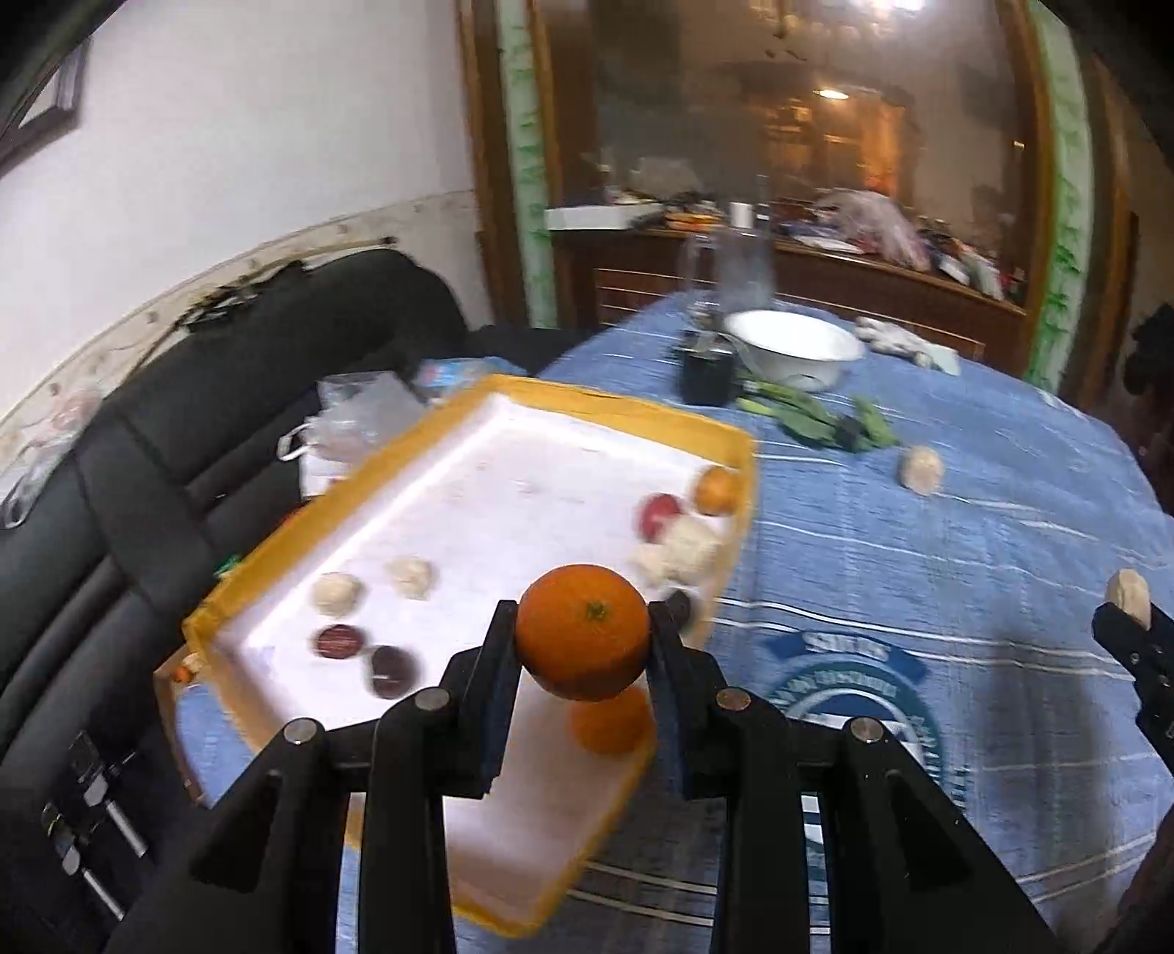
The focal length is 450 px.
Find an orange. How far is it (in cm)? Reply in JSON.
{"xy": [580, 634], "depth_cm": 9.7}
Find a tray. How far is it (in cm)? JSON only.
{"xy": [523, 478], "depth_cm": 32.9}
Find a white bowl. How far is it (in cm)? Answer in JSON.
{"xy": [784, 339], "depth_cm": 46.4}
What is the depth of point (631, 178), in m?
1.048
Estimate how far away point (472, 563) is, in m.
0.268
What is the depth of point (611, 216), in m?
0.915
